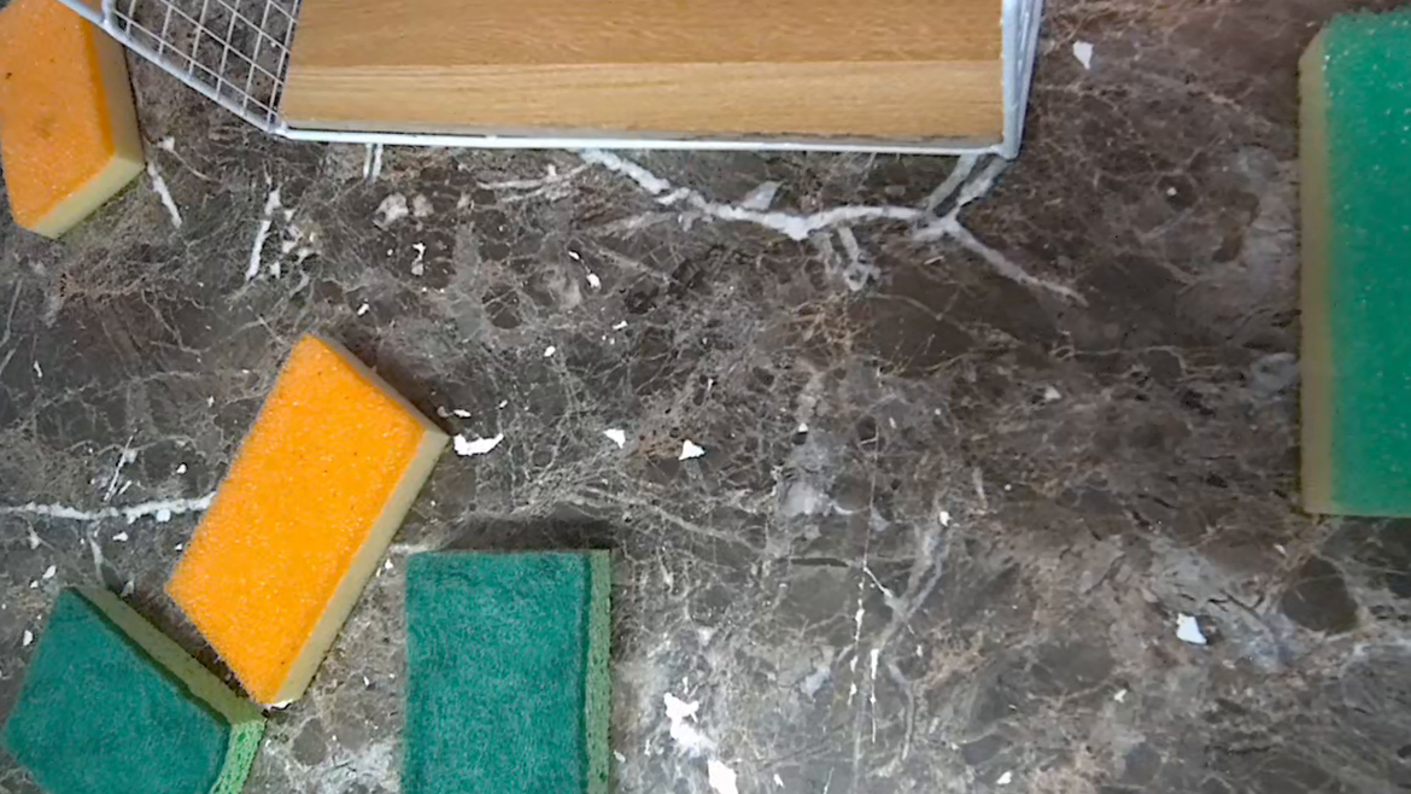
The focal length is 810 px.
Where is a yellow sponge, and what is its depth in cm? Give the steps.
Position in the image: (335, 456)
Edge pixels: (222, 658), (379, 380)
Apparent size = sqrt((379 - 222)^2 + (658 - 380)^2) = 319 px
Real size: about 12.0 cm
Distance from the camera = focal length * real size / apparent size = 810 * 12.0 / 319 = 30.5 cm
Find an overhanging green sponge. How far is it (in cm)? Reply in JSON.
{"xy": [127, 728], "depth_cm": 32.9}
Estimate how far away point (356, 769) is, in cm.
31.0
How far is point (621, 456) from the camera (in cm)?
28.5
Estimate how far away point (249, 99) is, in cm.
37.4
